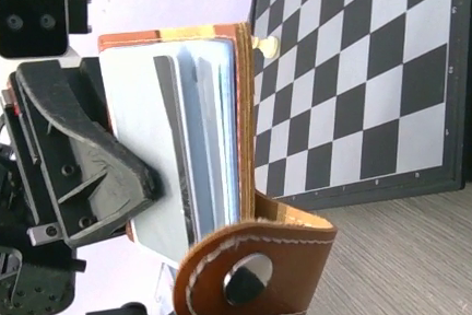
<question>Quick check: if the gripper pushes 7.1 centimeters straight ahead, do the fingertips go beyond the credit cards at (207, 115)? True or false?</question>
<answer>True</answer>
<question>To get the credit cards at (207, 115) over to the strap at (255, 277), would it have to move closer to the camera or farther from the camera?</question>
<answer>Closer</answer>
<question>Going sideways, which direction moves the gripper toward the credit cards at (207, 115): right or left?</question>
<answer>Left</answer>
